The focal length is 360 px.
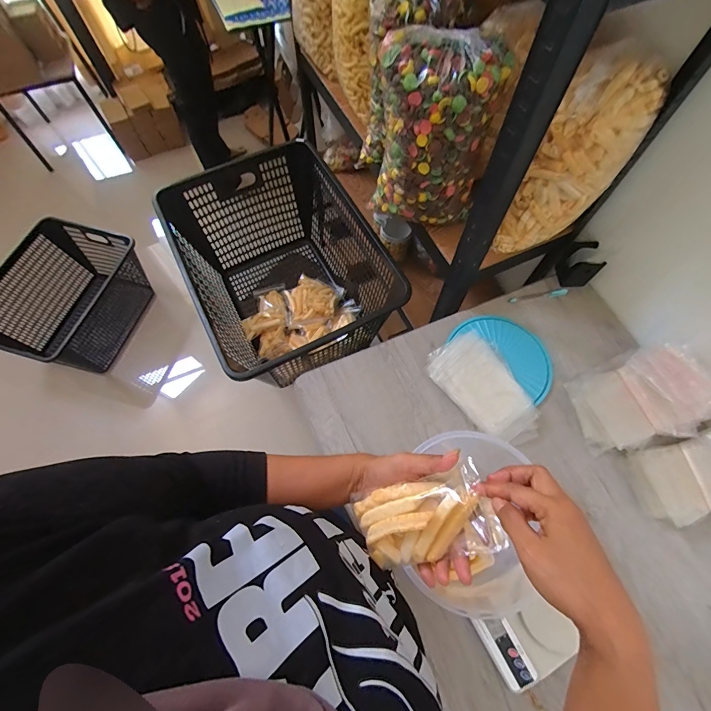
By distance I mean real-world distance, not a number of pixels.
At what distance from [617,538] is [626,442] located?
168mm

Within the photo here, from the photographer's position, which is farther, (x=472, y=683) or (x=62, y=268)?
(x=62, y=268)

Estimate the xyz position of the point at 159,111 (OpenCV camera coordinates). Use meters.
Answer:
(-1.067, -1.331, 1.966)

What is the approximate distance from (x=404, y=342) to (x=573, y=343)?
349mm

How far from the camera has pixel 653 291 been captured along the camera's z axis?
0.687m

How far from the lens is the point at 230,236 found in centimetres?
109.9

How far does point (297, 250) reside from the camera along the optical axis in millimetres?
1203

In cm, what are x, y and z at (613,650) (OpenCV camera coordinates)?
(17.3, 19.7, 24.1)

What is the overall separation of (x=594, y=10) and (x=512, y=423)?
55.8 cm

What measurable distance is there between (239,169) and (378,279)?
468 mm

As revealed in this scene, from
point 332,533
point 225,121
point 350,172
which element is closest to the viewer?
point 332,533

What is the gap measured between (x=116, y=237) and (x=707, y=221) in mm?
1843

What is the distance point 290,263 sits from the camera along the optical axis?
120.9cm

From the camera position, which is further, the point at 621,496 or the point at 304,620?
the point at 621,496

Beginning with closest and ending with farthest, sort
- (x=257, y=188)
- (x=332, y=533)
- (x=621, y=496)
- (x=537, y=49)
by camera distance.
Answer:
(x=332, y=533), (x=537, y=49), (x=621, y=496), (x=257, y=188)

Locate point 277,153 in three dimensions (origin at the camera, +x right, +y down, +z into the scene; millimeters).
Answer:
(-209, -540, 962)

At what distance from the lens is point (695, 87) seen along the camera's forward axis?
0.517 metres

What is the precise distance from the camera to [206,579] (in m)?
0.215

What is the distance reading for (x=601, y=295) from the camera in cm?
77.4

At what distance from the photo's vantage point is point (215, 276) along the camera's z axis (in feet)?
3.582

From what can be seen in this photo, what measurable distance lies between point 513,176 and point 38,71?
2455mm

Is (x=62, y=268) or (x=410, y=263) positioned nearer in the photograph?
(x=410, y=263)

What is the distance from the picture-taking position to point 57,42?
1889 mm
